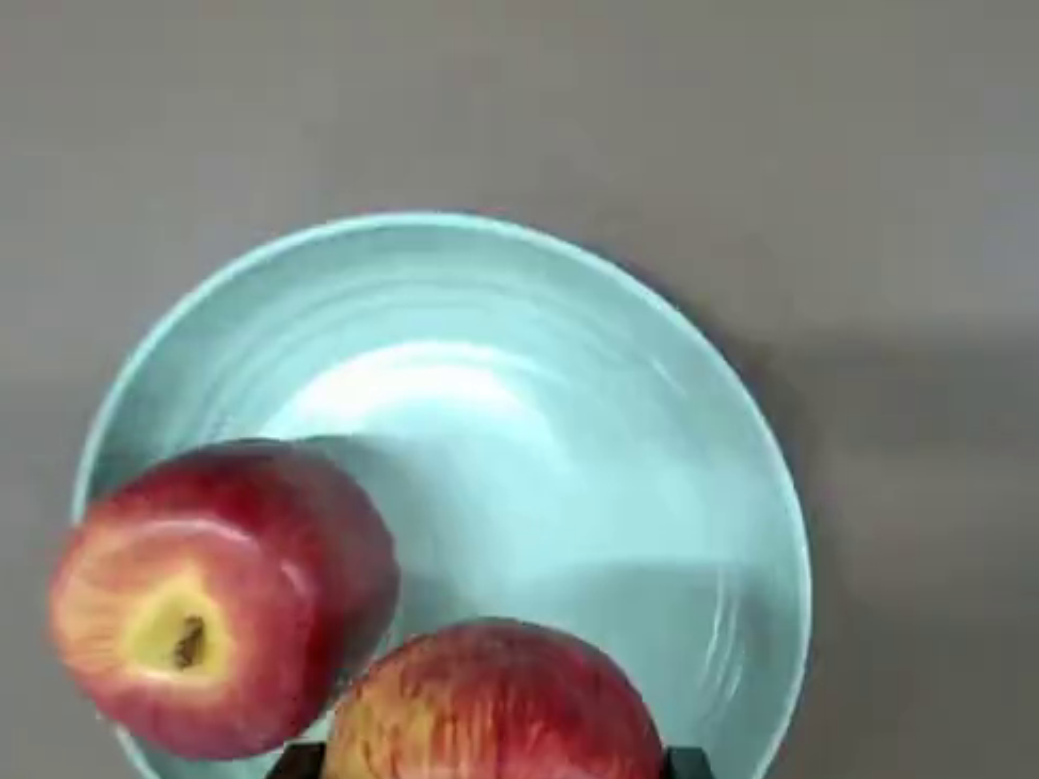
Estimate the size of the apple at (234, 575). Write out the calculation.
Real size ≈ 7.5 cm
Opposite edges: (111, 718), (332, 463)
Apparent size = √((332 - 111)² + (718 - 463)²) = 337 px
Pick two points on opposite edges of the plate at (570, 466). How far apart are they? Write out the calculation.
Real size ≈ 18.1 cm
Opposite edges: (169, 313), (809, 597)
Apparent size = √((809 - 169)² + (597 - 313)²) = 700 px
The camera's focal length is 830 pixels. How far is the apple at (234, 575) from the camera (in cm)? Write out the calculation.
Distance = focal length × real size / apparent size = 830 × 7.5 / 337 = 18.5 cm
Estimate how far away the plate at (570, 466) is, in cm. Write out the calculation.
Distance = focal length × real size / apparent size = 830 × 18.1 / 700 = 21.5 cm
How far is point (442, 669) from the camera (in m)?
0.14
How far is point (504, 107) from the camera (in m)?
0.22
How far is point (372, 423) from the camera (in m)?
0.23
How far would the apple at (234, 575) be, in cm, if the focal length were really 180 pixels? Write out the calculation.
Distance = focal length × real size / apparent size = 180 × 7.5 / 337 = 4.0 cm
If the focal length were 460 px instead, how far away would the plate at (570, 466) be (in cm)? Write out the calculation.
Distance = focal length × real size / apparent size = 460 × 18.1 / 700 = 11.9 cm
